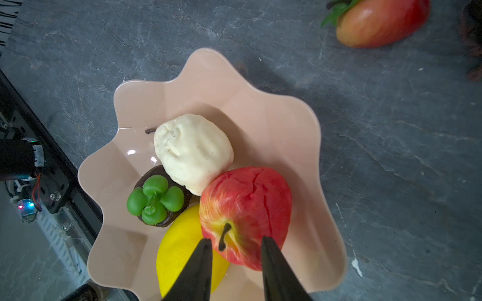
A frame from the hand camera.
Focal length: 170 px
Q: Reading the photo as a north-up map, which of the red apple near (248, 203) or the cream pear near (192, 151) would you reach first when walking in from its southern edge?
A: the red apple
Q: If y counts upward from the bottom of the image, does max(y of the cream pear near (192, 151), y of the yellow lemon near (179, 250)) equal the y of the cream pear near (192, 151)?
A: yes
